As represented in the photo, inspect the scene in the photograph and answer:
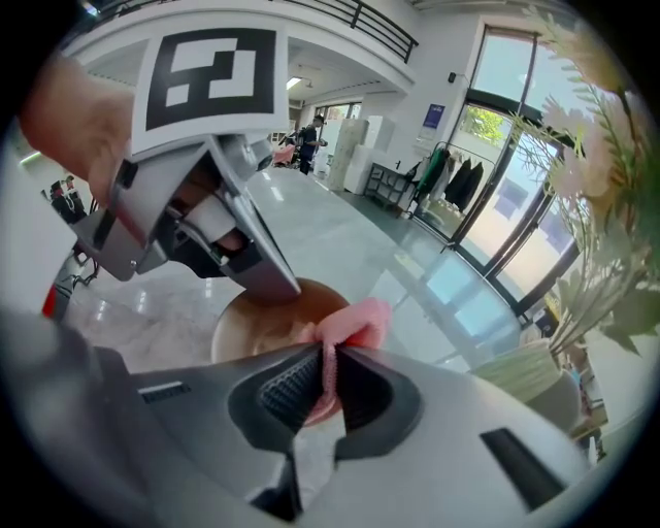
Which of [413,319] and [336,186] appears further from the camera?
[336,186]

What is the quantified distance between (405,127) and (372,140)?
27.77 inches

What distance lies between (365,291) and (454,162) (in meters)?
2.779

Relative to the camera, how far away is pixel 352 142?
292.5 cm

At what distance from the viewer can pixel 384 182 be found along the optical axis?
2.887 meters

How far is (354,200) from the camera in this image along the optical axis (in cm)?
297.1

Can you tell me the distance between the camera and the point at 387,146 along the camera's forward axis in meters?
2.662

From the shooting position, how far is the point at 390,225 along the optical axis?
2.439 metres

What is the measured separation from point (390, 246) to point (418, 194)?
8.475ft

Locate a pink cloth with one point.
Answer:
[356, 323]

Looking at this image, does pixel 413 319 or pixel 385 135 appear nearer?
pixel 413 319

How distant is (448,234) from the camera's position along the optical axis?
7.915 feet

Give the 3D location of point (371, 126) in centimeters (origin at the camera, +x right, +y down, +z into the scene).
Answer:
(80.4, -285.4, 250.8)

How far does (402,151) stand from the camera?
2.401 metres

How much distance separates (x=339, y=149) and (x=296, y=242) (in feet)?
12.461

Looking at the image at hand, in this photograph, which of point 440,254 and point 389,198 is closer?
point 440,254

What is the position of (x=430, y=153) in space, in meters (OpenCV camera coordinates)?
(1.623, -1.858, 1.986)

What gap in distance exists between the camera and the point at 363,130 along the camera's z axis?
8.842ft

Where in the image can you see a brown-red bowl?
(259, 323)
